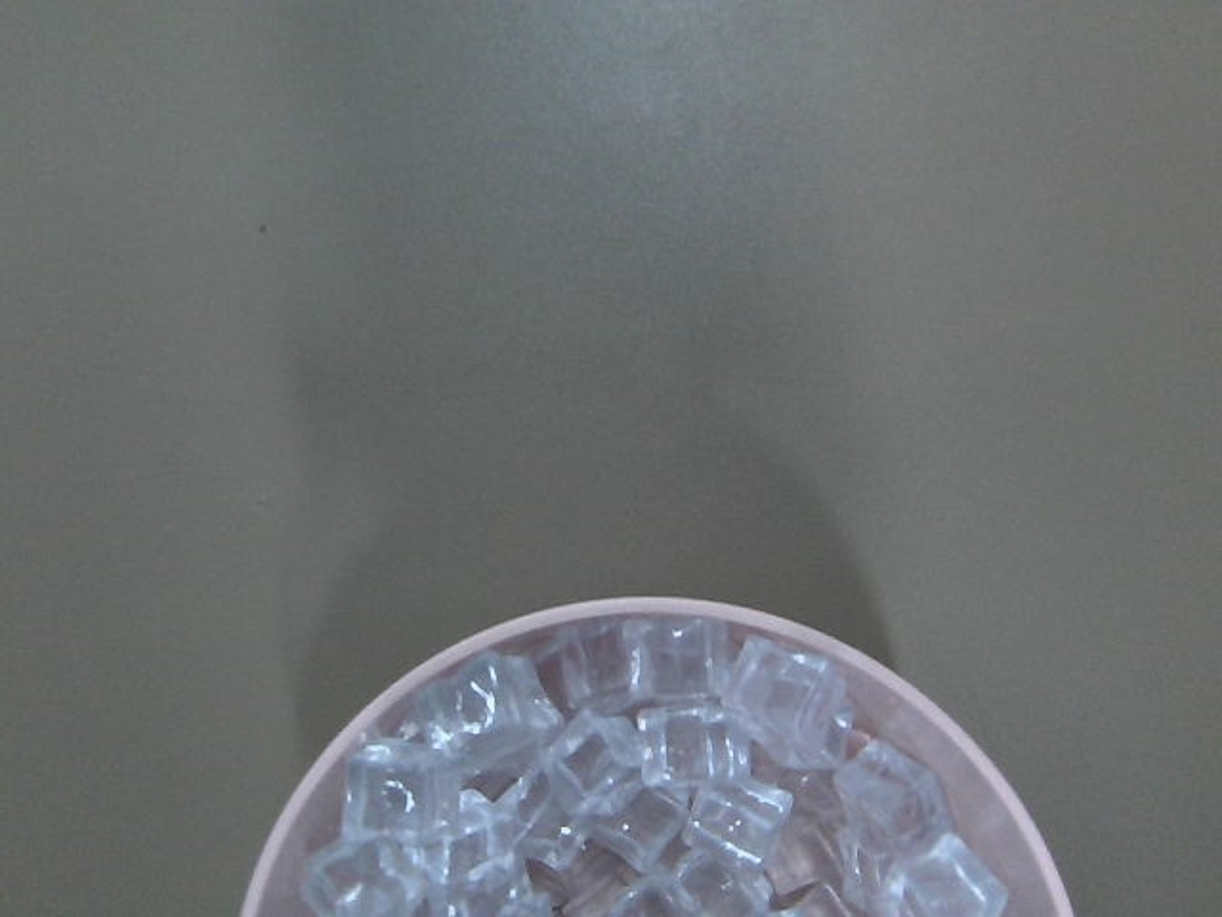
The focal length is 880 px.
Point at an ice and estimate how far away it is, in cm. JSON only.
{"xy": [787, 696], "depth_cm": 23.2}
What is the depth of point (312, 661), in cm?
30.7
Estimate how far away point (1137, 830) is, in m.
0.30
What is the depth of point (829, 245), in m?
0.30
